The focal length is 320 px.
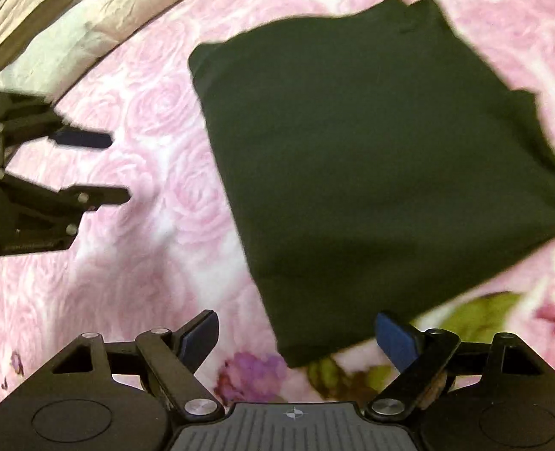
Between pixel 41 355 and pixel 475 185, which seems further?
pixel 41 355

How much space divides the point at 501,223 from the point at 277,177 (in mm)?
154

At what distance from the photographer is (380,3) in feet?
0.81

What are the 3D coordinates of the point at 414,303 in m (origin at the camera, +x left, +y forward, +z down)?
(-0.083, 0.176, 0.047)

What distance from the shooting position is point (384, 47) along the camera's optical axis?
225mm

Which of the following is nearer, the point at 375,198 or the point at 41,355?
the point at 375,198

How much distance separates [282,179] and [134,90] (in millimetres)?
257

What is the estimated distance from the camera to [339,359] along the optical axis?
7.27 inches

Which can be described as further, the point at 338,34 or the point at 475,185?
the point at 338,34

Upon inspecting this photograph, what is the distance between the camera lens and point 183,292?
23.5 cm

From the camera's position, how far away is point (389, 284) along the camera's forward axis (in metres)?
0.18

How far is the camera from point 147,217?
0.884ft

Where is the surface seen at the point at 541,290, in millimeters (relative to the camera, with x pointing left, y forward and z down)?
(-173, 152, 42)

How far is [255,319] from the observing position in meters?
0.21

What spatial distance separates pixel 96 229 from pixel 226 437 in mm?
303

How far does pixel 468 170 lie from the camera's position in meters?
0.18

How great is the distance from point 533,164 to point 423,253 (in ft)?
0.35

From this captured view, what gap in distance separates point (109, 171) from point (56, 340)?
19.6 centimetres

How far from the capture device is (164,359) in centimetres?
7.5

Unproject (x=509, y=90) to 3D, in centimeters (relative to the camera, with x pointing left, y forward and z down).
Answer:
(-17.9, 18.3, -10.8)

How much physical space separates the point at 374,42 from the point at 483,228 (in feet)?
0.58
